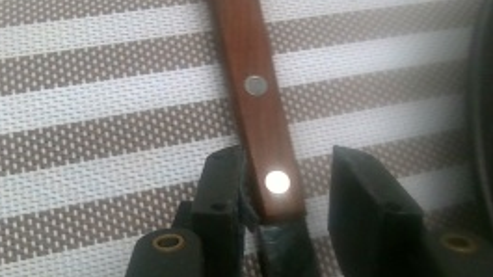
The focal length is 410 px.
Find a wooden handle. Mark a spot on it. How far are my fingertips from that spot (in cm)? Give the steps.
Where the fingertips would meet: pixel (283, 182), depth: about 11.2 cm
Wooden handle: pixel (259, 118), depth: about 9.9 cm
Ahead = object depth - fingertip depth = 9.9 - 11.2 = -1.3 cm
Right of the fingertips: about -0.7 cm
Down from the fingertips: about -1.6 cm
Straight-line distance = sqrt(ahead^2 + right^2 + down^2) = sqrt((-1.3)^2 + (-0.7)^2 + (-1.6)^2) = 2.2 cm
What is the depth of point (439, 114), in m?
0.127
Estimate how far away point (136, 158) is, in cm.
11.2
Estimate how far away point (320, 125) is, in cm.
12.1
